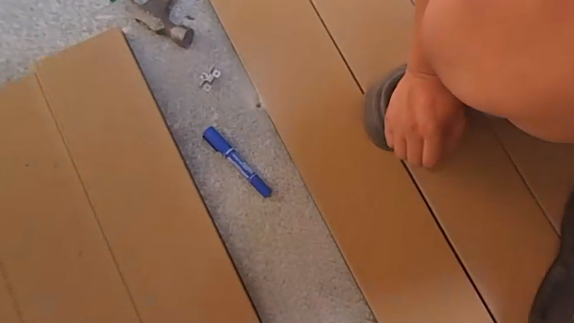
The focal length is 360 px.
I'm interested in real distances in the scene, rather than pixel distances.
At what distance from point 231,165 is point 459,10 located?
1.458ft

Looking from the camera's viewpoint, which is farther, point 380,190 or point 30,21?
point 30,21

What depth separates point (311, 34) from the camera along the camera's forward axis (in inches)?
23.04

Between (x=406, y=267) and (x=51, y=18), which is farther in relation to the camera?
(x=51, y=18)

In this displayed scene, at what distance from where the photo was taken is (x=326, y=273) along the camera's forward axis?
546 millimetres

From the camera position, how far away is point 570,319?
0.46 m

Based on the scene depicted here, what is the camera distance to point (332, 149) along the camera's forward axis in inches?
21.64

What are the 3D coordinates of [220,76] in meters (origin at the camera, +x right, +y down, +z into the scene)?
(-0.110, -0.140, 0.595)

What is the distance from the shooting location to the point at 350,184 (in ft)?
1.78

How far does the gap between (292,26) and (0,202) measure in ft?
1.68

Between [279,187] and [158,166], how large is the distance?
0.19m

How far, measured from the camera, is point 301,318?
534 millimetres

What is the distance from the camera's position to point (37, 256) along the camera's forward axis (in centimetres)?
55.0

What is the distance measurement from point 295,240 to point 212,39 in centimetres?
35.8

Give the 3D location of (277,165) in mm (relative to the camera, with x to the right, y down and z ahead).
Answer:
(-14, 6, 571)

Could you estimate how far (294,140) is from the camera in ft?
1.81

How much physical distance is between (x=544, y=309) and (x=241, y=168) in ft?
1.51

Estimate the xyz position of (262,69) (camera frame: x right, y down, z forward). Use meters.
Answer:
(-0.038, -0.146, 0.569)

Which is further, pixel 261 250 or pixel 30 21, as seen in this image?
pixel 30 21

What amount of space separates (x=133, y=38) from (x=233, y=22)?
17.0 cm

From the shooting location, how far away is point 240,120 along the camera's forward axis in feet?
1.92
